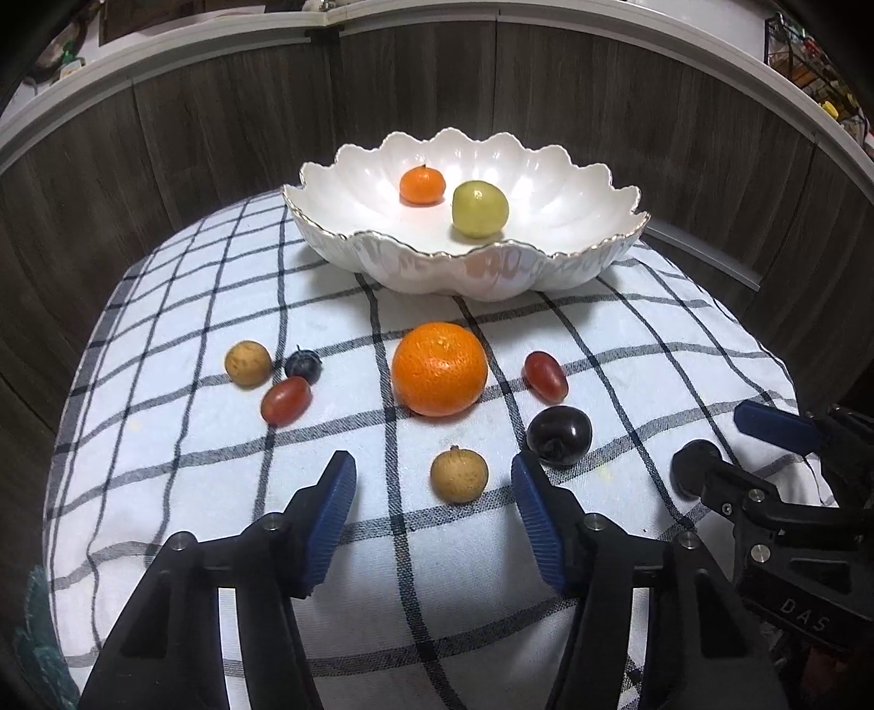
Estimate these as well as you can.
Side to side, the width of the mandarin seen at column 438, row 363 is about 42 millimetres.
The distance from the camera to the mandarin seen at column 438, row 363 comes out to 140 millimetres.
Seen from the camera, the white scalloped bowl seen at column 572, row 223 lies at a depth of 266 millimetres.
